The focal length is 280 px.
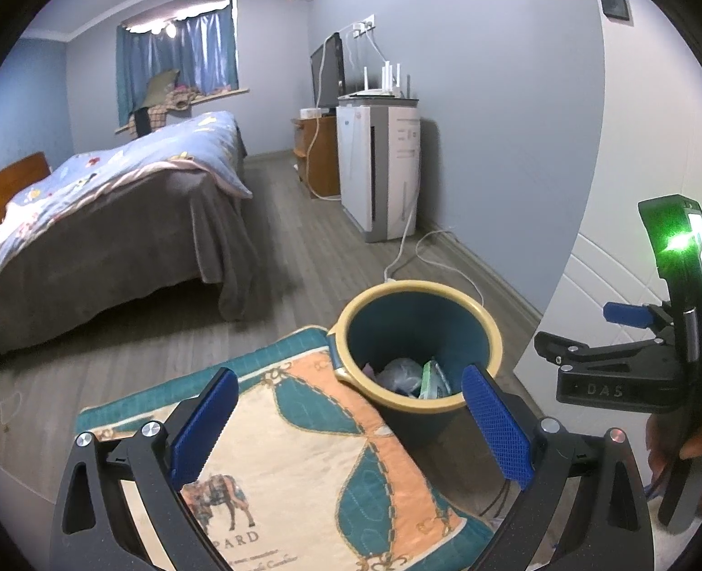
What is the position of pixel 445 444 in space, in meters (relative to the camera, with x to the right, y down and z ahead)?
(0.198, 0.332, 0.493)

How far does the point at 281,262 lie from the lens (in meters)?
1.070

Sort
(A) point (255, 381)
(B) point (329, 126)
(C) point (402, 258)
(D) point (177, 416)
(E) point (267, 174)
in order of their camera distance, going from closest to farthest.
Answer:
1. (D) point (177, 416)
2. (A) point (255, 381)
3. (C) point (402, 258)
4. (B) point (329, 126)
5. (E) point (267, 174)

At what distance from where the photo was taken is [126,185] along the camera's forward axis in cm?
56.7

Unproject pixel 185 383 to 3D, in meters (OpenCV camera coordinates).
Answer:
(-0.257, 0.150, 0.360)

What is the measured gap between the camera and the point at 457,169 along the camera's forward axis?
88.4cm

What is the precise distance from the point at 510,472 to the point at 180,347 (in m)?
0.882

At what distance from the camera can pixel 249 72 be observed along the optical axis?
2.222 m

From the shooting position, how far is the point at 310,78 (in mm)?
2487

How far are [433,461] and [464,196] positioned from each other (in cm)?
83.0

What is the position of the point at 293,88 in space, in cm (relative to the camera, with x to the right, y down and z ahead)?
(-64.2, -219.0, 249.8)

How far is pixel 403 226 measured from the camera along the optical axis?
1.159m

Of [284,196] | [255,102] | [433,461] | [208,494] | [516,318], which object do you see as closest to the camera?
[208,494]

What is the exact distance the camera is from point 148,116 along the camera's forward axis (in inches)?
79.11

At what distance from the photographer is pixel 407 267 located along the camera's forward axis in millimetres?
1007

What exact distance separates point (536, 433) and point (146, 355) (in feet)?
3.145

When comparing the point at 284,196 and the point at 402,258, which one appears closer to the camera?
the point at 402,258

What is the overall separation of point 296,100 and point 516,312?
305.1cm

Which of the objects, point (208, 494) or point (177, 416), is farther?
point (208, 494)

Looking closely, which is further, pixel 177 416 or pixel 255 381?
pixel 255 381

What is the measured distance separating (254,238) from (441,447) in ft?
3.749

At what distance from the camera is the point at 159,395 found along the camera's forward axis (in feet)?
1.109

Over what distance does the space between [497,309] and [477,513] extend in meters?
0.617
